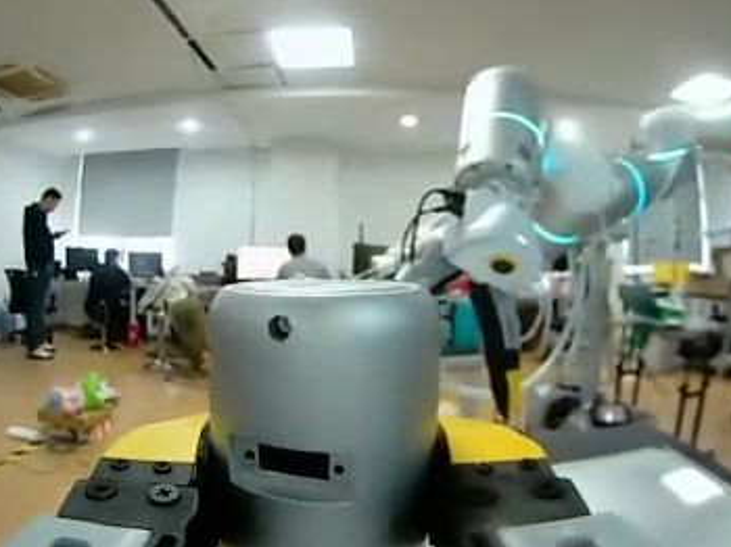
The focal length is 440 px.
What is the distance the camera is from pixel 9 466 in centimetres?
146.8

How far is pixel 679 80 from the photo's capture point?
2.957 m

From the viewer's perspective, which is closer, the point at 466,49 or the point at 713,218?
the point at 466,49

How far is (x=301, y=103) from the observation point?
388.7cm

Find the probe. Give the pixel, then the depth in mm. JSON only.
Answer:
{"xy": [322, 364], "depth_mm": 74}

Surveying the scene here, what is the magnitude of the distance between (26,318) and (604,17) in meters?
5.724

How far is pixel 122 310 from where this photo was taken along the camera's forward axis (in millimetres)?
4408

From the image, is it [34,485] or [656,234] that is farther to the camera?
[656,234]

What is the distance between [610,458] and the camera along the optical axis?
0.539 metres

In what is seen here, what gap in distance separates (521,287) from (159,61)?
3.579 m

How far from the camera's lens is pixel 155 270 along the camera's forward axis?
465.1cm

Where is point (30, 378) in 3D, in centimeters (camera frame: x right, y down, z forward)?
(-267.6, 94.0, 276.5)

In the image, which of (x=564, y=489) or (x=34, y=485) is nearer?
(x=564, y=489)

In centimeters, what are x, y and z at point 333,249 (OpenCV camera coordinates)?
(-35.8, -26.5, 490.6)

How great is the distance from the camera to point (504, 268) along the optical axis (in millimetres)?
388

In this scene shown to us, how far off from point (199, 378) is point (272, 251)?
1720 millimetres

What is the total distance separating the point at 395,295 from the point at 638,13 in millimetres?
3227

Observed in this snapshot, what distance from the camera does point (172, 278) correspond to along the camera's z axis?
4017 millimetres
